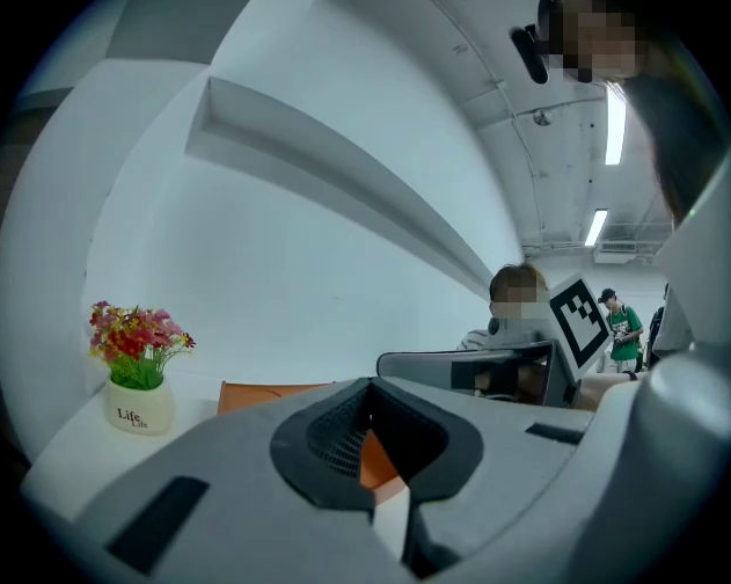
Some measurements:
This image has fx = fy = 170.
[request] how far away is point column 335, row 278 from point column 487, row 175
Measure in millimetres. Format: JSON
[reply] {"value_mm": 1950}
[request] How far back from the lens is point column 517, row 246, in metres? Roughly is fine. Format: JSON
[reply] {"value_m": 2.57}
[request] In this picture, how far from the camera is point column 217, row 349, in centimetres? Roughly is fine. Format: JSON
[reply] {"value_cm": 37}
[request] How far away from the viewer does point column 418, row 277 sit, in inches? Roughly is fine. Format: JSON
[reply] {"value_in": 35}
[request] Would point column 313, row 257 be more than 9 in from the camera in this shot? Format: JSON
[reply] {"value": true}
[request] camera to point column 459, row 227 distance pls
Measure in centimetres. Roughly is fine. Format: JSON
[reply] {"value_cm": 84}
